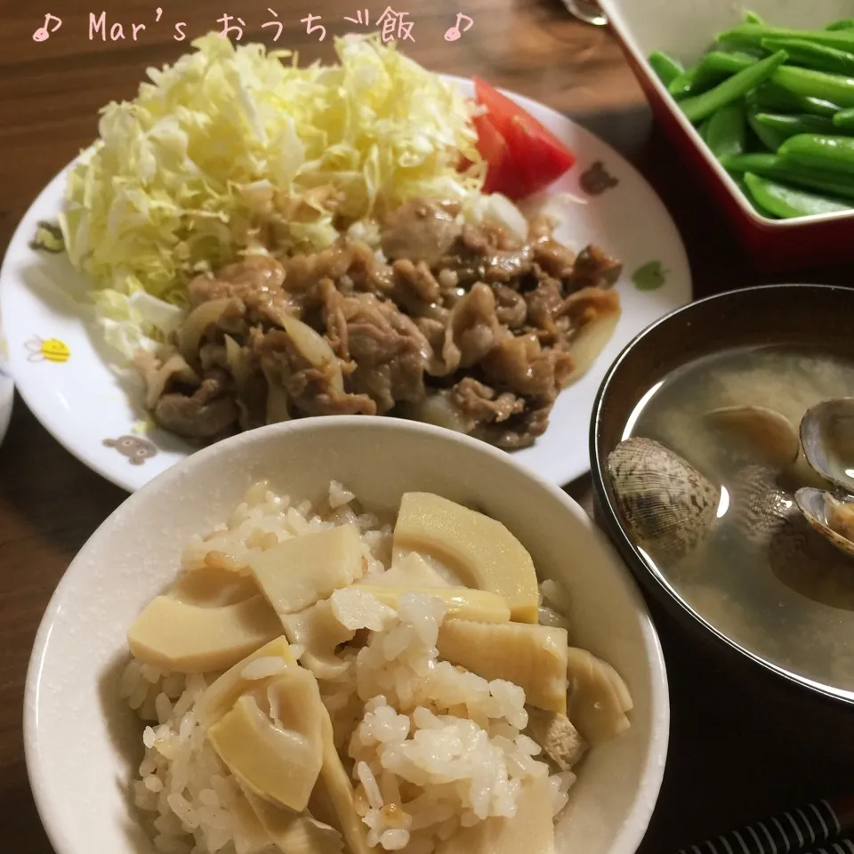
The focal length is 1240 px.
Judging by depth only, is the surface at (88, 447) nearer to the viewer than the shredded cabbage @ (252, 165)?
Yep.
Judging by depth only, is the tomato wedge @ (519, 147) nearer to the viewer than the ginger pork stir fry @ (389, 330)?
Nope.
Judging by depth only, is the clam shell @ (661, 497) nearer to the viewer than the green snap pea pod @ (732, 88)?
Yep.
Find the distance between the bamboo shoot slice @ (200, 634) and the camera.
26.7cm.
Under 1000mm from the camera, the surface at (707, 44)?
Yep.
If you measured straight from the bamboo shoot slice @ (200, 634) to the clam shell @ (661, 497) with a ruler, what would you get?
10.9cm.
